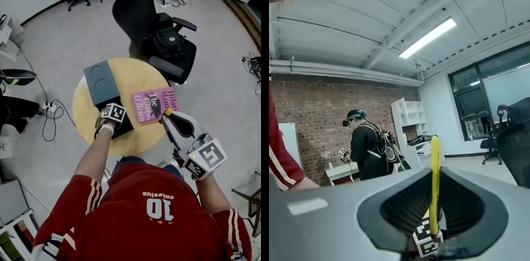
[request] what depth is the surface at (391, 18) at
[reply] 141 cm
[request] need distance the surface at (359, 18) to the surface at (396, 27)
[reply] 64 cm
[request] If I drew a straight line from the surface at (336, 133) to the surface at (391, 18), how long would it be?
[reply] 226 cm
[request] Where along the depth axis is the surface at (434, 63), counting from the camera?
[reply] 304 cm
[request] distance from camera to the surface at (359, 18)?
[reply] 135 cm
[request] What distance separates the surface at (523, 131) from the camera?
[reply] 49 cm
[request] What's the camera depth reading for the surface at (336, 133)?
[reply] 240 cm
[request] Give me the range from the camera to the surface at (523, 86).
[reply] 165 cm
